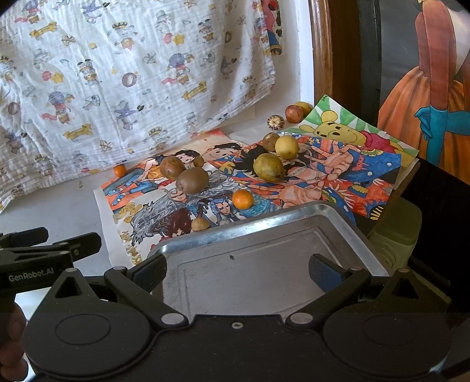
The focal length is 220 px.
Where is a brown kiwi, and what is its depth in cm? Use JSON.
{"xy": [192, 181], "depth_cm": 40.4}
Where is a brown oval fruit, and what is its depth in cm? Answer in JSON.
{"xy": [172, 167], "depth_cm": 44.8}
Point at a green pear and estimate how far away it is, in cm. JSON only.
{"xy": [269, 167], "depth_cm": 39.8}
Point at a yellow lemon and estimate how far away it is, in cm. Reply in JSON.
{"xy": [286, 146], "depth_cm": 47.3}
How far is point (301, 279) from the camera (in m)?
0.26
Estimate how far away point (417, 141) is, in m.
0.59
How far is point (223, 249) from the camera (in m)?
0.31
